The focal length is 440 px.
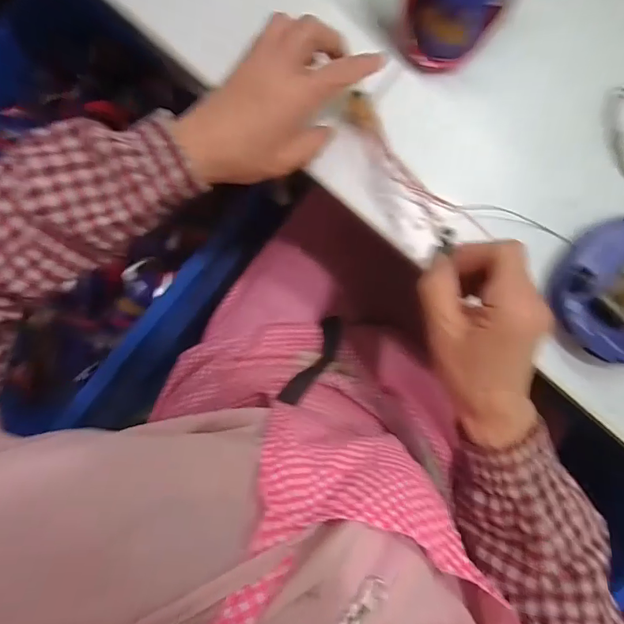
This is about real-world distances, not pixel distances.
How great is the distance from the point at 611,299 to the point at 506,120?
19.0 cm

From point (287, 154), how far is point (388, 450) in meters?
0.208

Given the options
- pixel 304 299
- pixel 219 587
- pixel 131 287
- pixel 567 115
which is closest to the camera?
pixel 219 587

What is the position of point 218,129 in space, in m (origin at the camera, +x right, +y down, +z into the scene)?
(-0.057, -0.111, 0.259)

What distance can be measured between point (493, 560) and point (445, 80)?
1.301ft

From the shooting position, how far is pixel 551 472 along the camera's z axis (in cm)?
27.5

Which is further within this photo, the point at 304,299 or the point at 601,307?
the point at 304,299

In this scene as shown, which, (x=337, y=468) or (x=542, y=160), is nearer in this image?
(x=337, y=468)

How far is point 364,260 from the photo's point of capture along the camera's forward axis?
51.7 centimetres

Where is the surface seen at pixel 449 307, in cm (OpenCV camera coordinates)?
(8.5, -0.3, 26.6)

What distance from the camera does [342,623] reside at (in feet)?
0.673

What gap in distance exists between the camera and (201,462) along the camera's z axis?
0.804ft

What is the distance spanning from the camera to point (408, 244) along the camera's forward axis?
342mm

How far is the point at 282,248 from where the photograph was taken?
0.541 meters

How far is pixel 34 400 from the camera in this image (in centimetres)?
64.5

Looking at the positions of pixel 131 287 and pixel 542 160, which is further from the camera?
pixel 131 287

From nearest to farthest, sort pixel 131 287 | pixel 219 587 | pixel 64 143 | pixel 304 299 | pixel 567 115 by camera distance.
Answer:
1. pixel 219 587
2. pixel 64 143
3. pixel 567 115
4. pixel 304 299
5. pixel 131 287

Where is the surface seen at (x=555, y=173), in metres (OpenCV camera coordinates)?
(0.219, -0.125, 0.377)

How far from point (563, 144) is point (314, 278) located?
0.288 m

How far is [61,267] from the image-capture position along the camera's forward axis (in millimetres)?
280

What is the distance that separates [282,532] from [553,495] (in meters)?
0.177

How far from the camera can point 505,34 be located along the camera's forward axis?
36.4cm

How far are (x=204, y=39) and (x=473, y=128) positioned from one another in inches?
10.19
